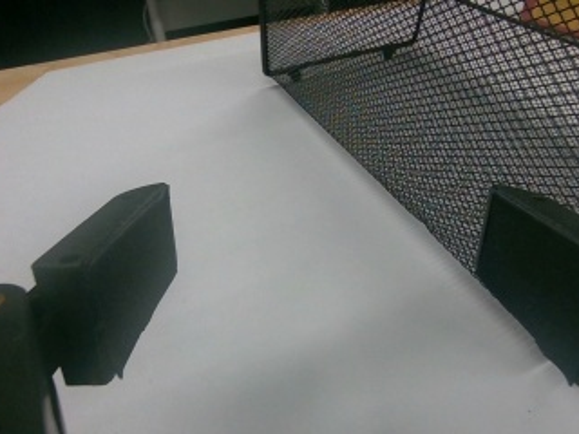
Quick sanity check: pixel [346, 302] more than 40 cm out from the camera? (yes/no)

no

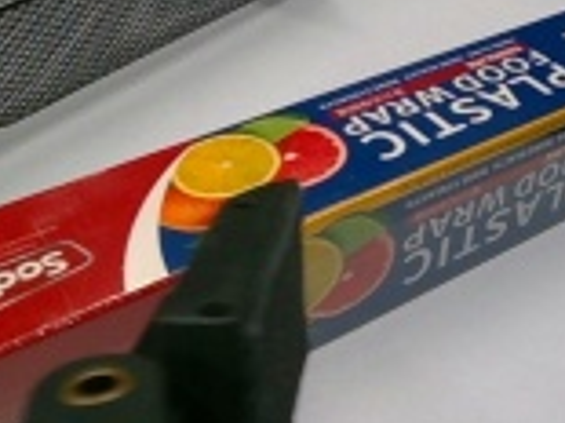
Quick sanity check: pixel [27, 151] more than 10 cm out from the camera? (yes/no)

yes

